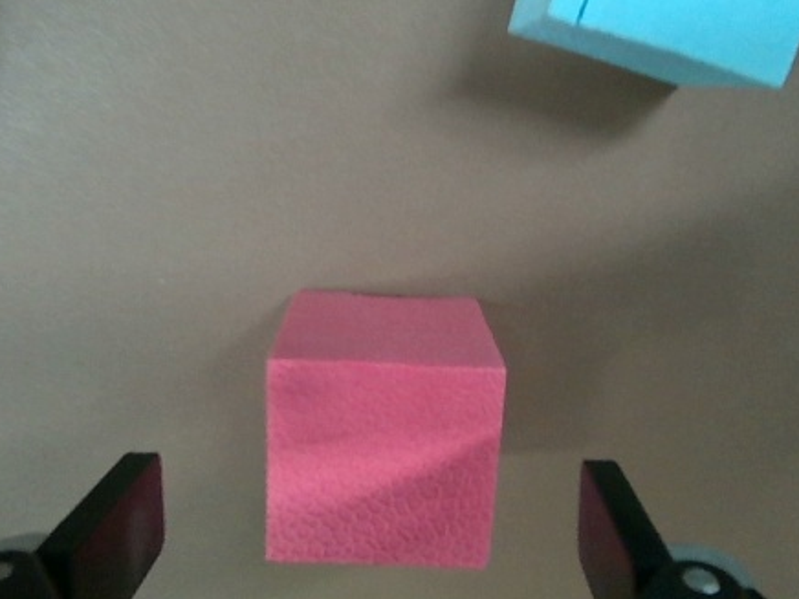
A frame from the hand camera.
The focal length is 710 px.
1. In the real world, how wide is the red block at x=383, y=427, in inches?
2.3 in or so.
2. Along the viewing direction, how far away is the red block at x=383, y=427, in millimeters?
182 mm, roughly.
